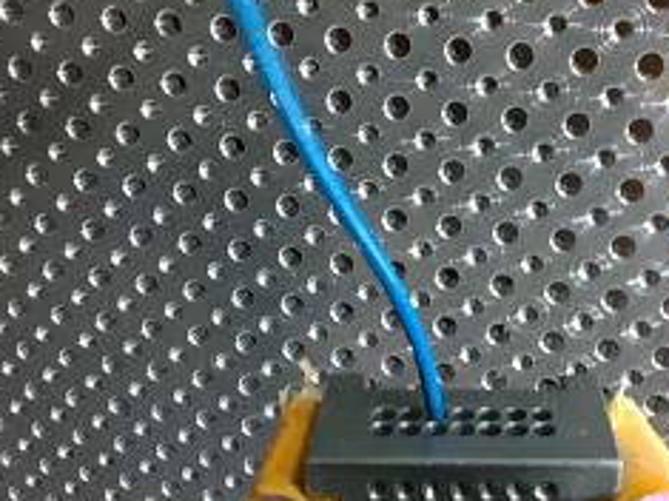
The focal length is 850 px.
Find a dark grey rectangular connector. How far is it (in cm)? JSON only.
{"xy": [519, 454], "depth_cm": 11.2}
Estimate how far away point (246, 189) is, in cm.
31.1
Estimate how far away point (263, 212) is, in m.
0.314
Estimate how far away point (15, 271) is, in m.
0.351
